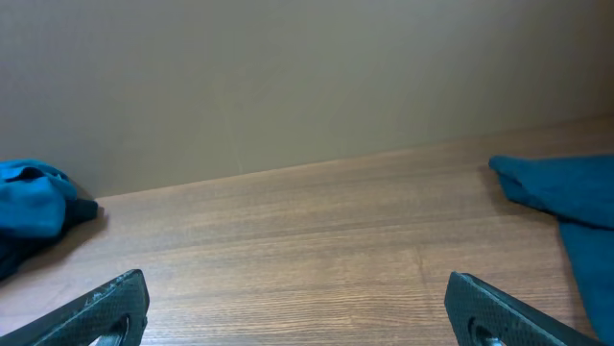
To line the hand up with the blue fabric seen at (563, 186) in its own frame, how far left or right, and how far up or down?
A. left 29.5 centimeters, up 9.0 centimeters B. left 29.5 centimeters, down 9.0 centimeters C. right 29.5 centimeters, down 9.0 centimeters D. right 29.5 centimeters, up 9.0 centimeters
C. right 29.5 centimeters, down 9.0 centimeters
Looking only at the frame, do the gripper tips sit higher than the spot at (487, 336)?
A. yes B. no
A. yes
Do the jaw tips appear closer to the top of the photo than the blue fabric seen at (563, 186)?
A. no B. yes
A. no
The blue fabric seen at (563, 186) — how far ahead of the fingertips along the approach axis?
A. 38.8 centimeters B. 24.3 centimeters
B. 24.3 centimeters
